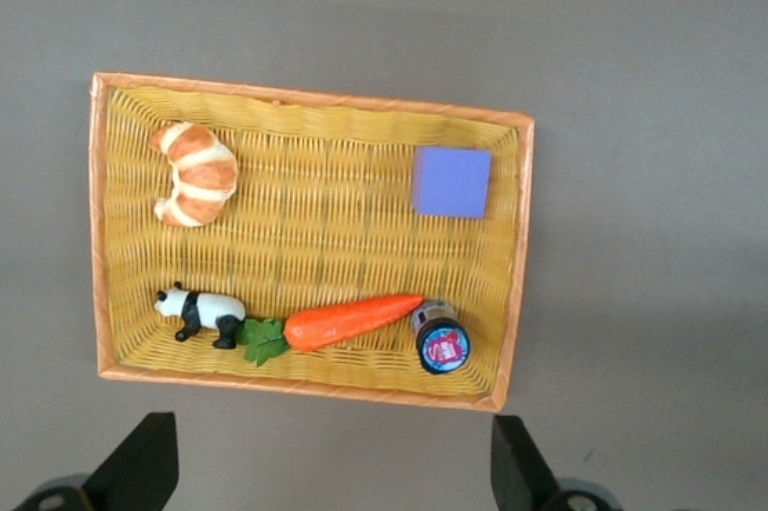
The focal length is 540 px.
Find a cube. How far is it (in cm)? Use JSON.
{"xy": [450, 177], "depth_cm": 47.9}
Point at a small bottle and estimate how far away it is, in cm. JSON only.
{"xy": [441, 339], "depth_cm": 48.0}
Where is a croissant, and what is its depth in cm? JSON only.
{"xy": [205, 163], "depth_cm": 48.7}
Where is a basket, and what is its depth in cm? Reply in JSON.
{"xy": [318, 228], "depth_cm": 54.8}
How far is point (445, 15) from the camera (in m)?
0.523
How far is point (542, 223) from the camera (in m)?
0.559
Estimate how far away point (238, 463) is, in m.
0.597
